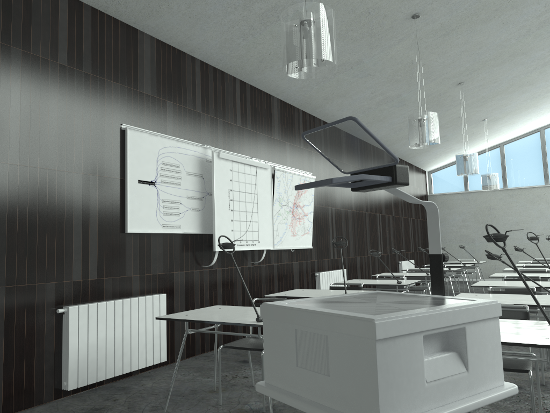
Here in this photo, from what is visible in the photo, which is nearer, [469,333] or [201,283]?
[469,333]

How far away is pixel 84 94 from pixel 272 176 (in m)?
3.03

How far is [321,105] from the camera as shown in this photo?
298 inches

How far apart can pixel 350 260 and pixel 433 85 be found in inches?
132

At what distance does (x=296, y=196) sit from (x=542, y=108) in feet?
25.4

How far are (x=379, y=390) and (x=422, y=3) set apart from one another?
551 cm

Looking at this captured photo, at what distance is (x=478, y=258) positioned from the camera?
13332mm

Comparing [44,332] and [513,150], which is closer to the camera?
[44,332]

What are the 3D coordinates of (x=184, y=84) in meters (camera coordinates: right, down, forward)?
(-0.98, -1.32, 5.18)

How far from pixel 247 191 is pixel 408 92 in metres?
3.97

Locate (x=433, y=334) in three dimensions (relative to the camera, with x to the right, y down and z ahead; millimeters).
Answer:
(462, 373, 1385)

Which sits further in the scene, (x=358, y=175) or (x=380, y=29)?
(x=380, y=29)

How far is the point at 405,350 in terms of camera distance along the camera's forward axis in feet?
4.03

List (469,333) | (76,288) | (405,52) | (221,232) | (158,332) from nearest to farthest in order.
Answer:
1. (469,333)
2. (76,288)
3. (158,332)
4. (221,232)
5. (405,52)

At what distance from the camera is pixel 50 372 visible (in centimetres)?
360

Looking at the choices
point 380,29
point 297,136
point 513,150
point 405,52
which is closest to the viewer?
point 380,29

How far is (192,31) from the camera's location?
4.95 m

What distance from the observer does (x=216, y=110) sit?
221 inches

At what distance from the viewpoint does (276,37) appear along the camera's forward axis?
18.0 ft

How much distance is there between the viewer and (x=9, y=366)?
3336 mm

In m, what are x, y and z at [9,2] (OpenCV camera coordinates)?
(-1.99, -1.53, 3.58)

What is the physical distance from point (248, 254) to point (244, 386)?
224cm

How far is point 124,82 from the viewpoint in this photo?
14.6 feet
